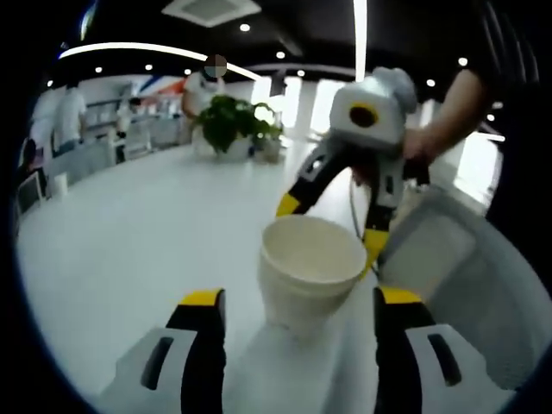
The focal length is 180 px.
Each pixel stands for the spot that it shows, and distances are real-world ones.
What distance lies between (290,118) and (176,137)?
3556 millimetres

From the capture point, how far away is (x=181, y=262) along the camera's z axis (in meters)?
0.218

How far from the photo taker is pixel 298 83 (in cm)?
442.0

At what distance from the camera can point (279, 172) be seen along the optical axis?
66.8 cm

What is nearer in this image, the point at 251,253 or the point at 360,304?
the point at 360,304

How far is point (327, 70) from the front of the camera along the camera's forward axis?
3.652 metres

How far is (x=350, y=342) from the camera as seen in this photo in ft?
0.509

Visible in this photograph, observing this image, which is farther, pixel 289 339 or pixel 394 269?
pixel 394 269

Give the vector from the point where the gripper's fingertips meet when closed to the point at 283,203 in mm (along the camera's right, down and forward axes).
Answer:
(-9, -59, 56)

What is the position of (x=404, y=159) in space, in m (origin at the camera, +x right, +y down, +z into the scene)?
(0.110, -0.053, 0.158)

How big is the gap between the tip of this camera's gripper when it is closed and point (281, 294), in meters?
0.025

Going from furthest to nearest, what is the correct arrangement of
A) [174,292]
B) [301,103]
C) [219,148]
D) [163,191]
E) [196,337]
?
[301,103] → [219,148] → [163,191] → [174,292] → [196,337]

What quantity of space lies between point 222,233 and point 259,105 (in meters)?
0.615

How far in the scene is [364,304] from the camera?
8.03 inches

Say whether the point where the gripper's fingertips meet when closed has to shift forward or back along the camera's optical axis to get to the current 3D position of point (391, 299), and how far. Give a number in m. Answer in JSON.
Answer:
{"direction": "back", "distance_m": 0.039}

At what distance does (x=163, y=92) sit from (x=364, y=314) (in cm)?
586.8

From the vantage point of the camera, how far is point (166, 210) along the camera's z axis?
0.326 m

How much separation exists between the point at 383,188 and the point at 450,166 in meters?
2.935

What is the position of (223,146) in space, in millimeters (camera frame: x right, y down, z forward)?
(-290, -266, 673)

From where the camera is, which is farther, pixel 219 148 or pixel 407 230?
pixel 219 148

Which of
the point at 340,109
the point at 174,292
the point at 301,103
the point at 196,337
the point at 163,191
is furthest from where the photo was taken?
the point at 301,103

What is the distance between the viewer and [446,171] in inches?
77.96

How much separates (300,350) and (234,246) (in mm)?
184

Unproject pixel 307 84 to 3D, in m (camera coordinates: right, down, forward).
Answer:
(0.348, -3.658, 4.394)

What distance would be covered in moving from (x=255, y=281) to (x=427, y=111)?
5.387 m

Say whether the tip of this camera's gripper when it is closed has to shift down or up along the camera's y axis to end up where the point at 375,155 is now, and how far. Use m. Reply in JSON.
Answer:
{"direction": "up", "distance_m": 0.107}

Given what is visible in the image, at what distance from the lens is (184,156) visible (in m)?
0.776
